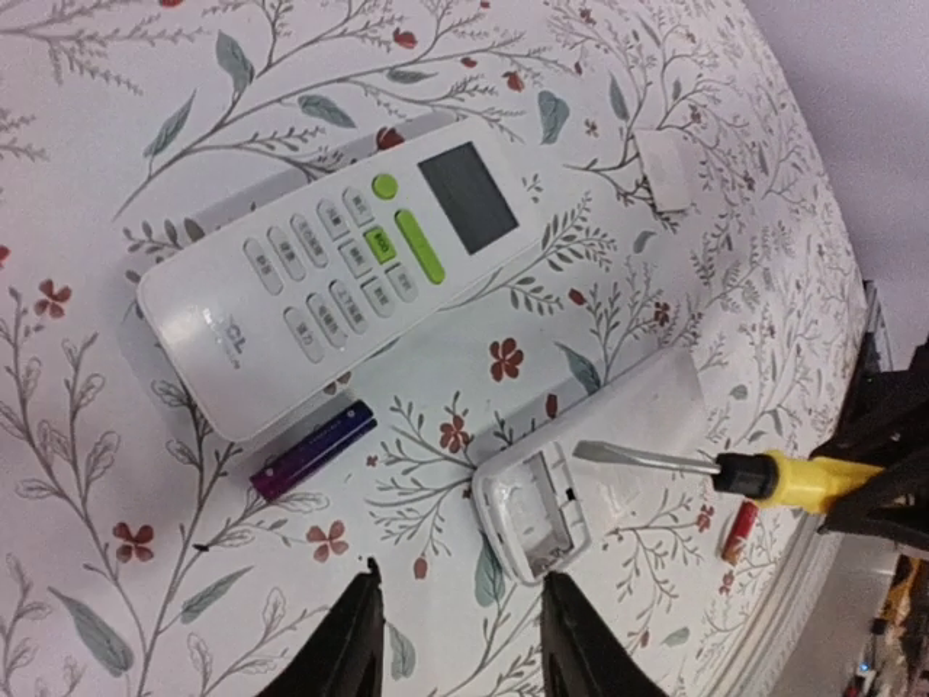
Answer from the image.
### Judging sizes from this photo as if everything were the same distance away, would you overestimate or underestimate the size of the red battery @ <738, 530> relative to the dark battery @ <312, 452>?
Underestimate.

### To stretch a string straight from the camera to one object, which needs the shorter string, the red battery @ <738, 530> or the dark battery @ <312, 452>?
The dark battery.

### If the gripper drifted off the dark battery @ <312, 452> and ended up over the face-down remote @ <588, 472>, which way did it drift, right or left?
Right.

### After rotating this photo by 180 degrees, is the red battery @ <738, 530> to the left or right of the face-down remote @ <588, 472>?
Left.

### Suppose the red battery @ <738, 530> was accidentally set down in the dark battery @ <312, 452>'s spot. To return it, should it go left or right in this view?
Right.

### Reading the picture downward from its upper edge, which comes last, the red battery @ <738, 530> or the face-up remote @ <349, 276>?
The red battery.

